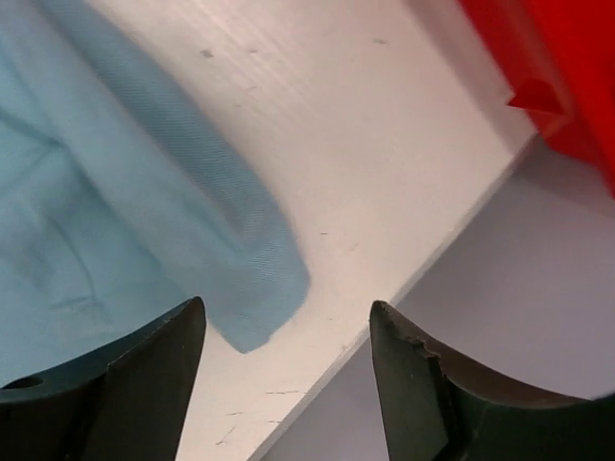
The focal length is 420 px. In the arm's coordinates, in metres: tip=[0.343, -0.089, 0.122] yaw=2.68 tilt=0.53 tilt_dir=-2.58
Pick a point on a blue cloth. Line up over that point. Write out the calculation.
Blue cloth: pixel (112, 209)
Going straight down, the gripper lands at: (238, 212)
Gap right in the picture ~ -0.068 m
Gap up in the picture ~ 0.008 m
Picture right, in the arm's axes = (cos(yaw), sin(yaw)) = (cos(2.68), sin(2.68)) = (-0.895, 0.445)
Picture up, in the arm's axes = (-sin(yaw), cos(yaw)) = (-0.445, -0.895)
Move = gap right * picture right + gap up * picture up = -0.068 * (-0.895, 0.445) + 0.008 * (-0.445, -0.895) = (0.057, -0.037) m
New position = tip + move = (0.343, -0.089) + (0.057, -0.037) = (0.400, -0.126) m
Length of the move = sqrt(0.057**2 + (-0.037)**2) = 0.068 m
Lined up before moving (within 0.02 m)? 0.068 >= 0.02, so no
